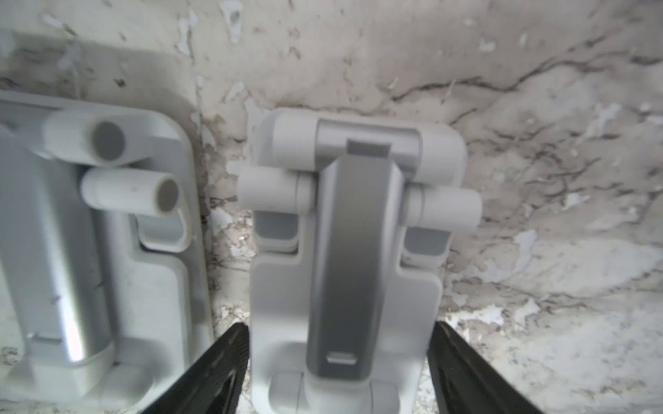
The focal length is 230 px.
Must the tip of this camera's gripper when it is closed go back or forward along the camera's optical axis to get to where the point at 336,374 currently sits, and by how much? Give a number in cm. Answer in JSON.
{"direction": "back", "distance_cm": 2.5}

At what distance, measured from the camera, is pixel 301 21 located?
0.07m

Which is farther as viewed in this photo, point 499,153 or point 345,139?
point 499,153

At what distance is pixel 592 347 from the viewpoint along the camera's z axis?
0.362 feet

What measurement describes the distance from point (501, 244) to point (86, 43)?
0.503 ft

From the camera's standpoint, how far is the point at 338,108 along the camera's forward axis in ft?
0.24

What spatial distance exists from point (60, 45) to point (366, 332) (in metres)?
0.12

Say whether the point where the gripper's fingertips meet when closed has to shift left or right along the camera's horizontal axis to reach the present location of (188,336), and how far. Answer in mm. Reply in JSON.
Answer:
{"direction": "left", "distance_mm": 55}

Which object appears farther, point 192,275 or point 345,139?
point 192,275

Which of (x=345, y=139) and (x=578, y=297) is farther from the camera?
(x=578, y=297)

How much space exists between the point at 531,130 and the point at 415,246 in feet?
0.17

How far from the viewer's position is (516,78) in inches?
2.75

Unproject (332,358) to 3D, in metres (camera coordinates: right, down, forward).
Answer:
(0.000, 0.042, 0.069)

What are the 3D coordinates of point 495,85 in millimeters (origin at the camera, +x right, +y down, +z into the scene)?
(49, -34, 71)

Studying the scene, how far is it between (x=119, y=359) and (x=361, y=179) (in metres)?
0.10

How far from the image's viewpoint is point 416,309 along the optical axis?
79 millimetres

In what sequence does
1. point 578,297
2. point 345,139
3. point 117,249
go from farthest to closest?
point 578,297 > point 117,249 > point 345,139

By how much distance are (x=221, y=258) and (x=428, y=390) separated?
0.409 feet

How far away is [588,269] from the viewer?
0.09 meters

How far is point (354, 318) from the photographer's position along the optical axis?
65 mm

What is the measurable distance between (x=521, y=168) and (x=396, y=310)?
0.204 ft

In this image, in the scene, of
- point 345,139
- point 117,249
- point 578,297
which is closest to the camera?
point 345,139

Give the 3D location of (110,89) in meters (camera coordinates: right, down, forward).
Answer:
(-0.071, -0.034, 0.074)

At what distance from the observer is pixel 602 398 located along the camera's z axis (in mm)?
124

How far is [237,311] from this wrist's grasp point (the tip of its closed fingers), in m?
0.05

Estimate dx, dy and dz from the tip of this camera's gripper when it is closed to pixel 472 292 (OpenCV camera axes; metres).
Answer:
(0.059, -0.016, 0.004)

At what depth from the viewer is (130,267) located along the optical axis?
0.08 metres
